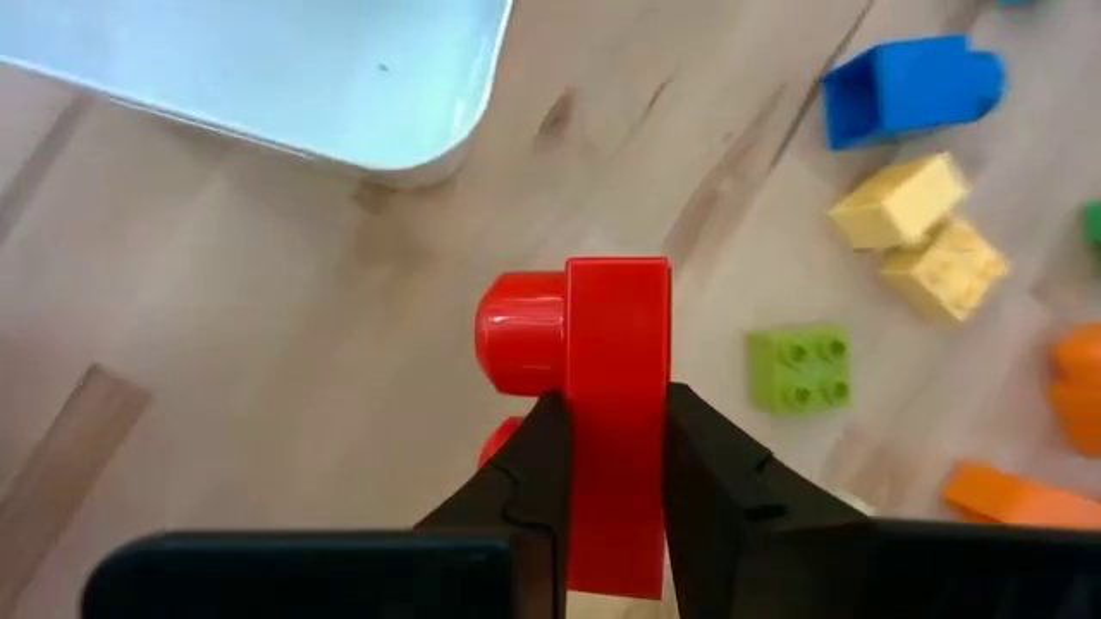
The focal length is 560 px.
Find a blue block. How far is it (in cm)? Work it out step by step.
Pixel: (919, 85)
Opposite edges: (902, 41), (921, 129)
Size in the image = sqrt((921 - 902)**2 + (129 - 41)**2) = 90 px
True size ~ 3.2 cm
Depth = focal length * true size / size in the image = 560 * 3.2 / 90 = 19.9 cm
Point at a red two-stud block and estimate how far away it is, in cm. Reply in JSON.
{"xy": [572, 329], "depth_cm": 10.3}
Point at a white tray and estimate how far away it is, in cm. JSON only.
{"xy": [341, 79], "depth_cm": 19.9}
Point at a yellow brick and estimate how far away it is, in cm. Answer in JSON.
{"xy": [885, 215], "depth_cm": 20.4}
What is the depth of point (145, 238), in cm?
19.5
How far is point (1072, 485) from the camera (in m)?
0.256
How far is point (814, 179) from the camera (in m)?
0.230
